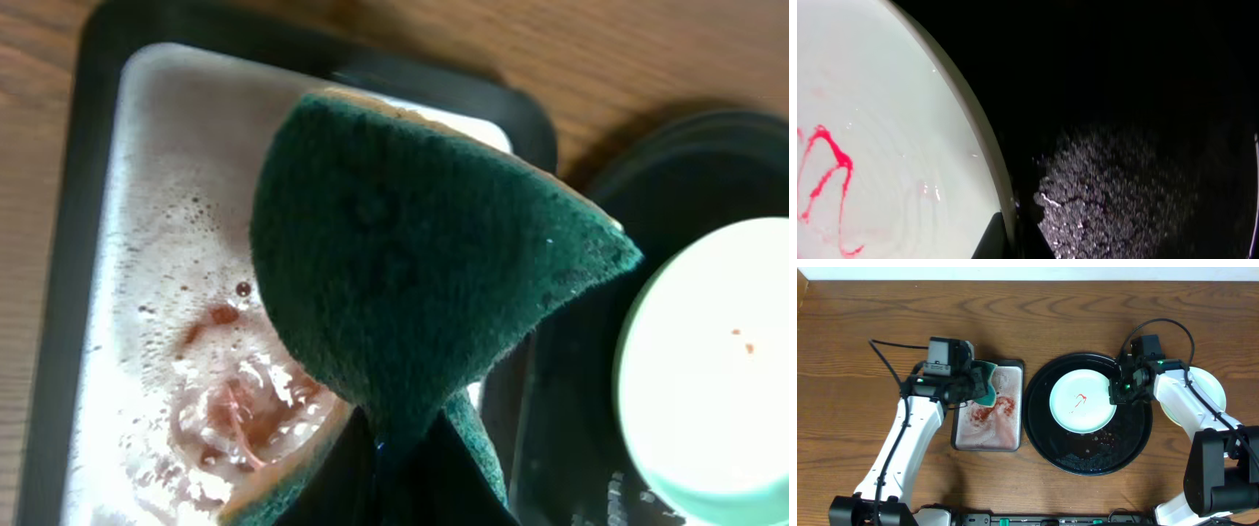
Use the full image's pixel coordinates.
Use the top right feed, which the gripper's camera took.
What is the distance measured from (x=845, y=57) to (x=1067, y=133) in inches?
3.67

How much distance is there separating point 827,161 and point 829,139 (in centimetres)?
1.1

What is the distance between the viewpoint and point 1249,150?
11.7cm

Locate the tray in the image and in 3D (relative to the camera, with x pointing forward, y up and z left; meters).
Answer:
(1154, 99), at (0.118, 0.011, -0.048)

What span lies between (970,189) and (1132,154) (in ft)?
0.22

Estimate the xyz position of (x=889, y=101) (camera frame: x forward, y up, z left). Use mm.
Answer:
(109, 10, 53)

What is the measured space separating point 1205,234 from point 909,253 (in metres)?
0.12

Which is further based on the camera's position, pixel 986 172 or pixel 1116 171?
pixel 1116 171

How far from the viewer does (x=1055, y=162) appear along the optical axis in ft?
0.43

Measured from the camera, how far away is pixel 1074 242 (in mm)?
141

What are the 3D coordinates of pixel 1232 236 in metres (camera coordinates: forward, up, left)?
(0.128, -0.044, -0.083)

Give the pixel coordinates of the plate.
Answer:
(851, 99)

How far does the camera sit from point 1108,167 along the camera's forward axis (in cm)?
12.9

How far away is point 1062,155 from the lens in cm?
13.1

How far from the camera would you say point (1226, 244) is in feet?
0.42

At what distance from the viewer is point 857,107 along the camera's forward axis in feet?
0.37

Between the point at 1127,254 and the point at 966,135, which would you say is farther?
the point at 1127,254

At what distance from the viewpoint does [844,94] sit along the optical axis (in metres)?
0.11
